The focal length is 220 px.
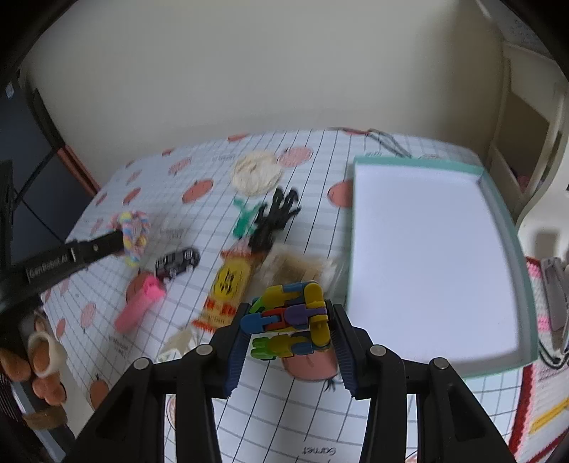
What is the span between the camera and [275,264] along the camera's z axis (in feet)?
0.728

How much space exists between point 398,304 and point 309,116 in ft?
1.553

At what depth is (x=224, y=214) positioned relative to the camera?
1.096 feet

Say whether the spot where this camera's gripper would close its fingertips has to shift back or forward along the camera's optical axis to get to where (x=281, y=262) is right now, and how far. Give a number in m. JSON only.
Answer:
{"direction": "forward", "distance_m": 0.093}

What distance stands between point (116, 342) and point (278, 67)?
0.628 meters

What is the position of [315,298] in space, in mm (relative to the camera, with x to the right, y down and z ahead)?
(13, 22, 100)

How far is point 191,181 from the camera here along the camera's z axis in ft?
1.398

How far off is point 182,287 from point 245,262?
4.22 inches

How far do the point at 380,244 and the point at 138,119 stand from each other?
89.4 cm

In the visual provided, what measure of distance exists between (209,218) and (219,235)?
47 mm

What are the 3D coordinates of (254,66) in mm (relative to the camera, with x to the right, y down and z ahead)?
(-80, -435, 376)

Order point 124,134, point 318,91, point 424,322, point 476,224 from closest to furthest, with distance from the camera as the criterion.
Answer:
point 424,322
point 476,224
point 318,91
point 124,134

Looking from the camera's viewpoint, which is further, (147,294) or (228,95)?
(228,95)

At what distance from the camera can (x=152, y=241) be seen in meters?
0.348

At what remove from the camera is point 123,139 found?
2.189ft

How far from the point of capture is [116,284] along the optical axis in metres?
0.313

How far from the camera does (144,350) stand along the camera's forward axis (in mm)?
229

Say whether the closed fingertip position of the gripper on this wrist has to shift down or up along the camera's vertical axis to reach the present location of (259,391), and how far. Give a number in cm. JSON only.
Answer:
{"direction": "down", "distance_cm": 10.1}

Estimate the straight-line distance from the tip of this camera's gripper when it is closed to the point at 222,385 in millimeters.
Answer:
71

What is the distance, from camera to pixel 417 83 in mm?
299

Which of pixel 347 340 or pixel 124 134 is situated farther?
pixel 124 134

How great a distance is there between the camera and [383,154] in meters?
0.338

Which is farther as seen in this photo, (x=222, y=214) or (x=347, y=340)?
(x=222, y=214)

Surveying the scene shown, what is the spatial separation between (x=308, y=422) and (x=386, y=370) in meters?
0.150

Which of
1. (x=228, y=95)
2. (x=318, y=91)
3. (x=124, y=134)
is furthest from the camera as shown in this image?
(x=124, y=134)

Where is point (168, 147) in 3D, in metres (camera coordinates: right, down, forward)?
(-0.450, -0.389, 0.667)

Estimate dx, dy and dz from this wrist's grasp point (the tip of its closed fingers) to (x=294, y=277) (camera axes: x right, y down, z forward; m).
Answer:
(0.004, -0.011, 0.083)
